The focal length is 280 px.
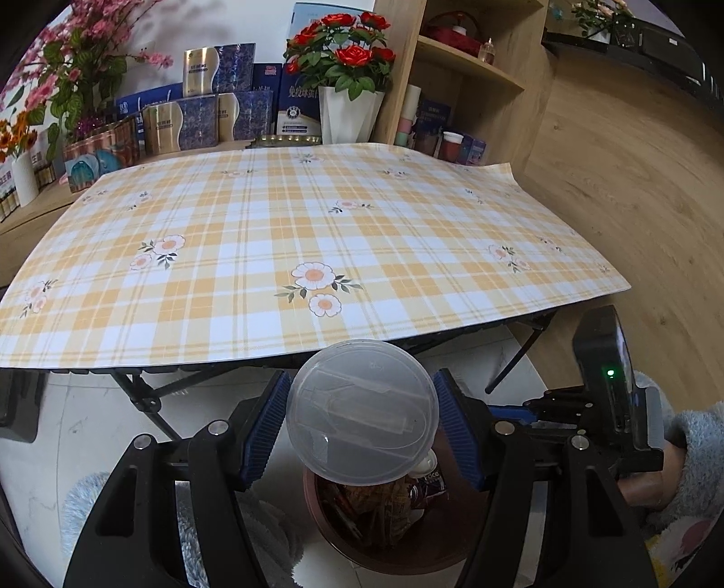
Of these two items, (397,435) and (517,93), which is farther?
(517,93)

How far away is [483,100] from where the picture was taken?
755 mm

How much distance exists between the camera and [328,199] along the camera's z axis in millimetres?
378

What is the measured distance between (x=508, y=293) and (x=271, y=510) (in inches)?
19.26

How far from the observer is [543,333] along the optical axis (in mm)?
820

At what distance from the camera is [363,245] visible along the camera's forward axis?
30.5 cm

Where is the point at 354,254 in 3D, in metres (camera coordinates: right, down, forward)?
(-0.005, -0.049, 0.290)

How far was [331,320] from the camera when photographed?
21.9cm

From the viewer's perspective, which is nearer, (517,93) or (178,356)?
(178,356)

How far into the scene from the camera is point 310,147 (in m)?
0.59

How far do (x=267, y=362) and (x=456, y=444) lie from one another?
14.5cm

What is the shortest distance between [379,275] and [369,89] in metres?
0.50

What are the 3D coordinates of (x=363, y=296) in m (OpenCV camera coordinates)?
(0.003, -0.004, 0.245)

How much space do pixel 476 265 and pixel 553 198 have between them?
0.70 m

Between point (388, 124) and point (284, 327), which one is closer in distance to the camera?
point (284, 327)

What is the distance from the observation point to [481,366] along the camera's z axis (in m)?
0.84

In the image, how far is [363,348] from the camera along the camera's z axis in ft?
0.45

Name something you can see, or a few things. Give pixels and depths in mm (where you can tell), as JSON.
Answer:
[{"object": "clear round plastic lid", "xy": [362, 412]}, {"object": "wooden shelf", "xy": [475, 73]}, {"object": "yellow plaid flowered cloth", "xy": [294, 244], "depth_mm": 284}, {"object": "brown trash bin", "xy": [331, 529], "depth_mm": 214}]
